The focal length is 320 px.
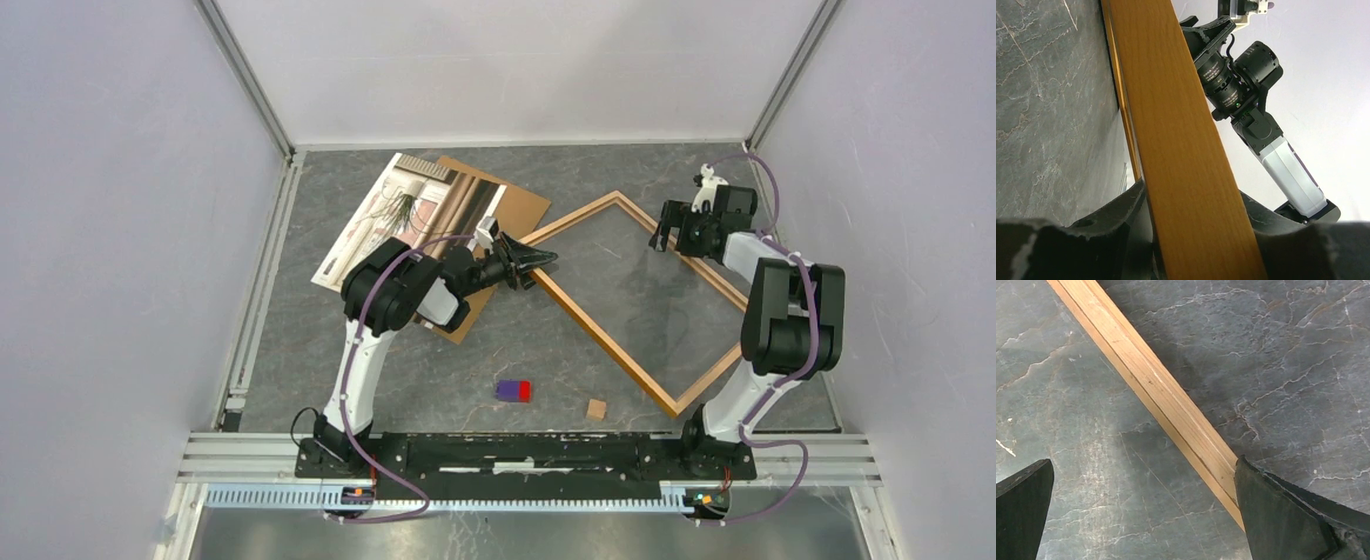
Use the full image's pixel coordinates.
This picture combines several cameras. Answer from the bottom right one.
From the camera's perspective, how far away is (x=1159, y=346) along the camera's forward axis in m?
0.18

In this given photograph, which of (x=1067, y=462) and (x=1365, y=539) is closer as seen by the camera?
(x=1365, y=539)

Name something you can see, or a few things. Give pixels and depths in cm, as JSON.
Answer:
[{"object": "rail", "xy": [1144, 377], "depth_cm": 16.2}]

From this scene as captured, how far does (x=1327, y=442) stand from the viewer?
170 mm

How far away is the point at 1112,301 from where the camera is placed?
16.4cm

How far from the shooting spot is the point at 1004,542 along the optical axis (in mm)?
91

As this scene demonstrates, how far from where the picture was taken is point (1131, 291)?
0.17 metres

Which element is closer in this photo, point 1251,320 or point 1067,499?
point 1251,320

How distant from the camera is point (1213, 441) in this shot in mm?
162

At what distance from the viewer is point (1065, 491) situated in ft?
0.63

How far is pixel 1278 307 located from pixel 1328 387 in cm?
4.7

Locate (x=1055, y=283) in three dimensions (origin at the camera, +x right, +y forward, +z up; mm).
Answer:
(-71, 173, 76)

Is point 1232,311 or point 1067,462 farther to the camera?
point 1067,462

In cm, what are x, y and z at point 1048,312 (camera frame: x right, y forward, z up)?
(-8.0, 18.3, 6.4)

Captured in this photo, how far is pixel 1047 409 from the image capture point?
7.46 inches

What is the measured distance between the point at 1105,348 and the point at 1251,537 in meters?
0.12

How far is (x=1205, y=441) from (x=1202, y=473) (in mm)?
19

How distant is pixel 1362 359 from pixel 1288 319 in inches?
1.56
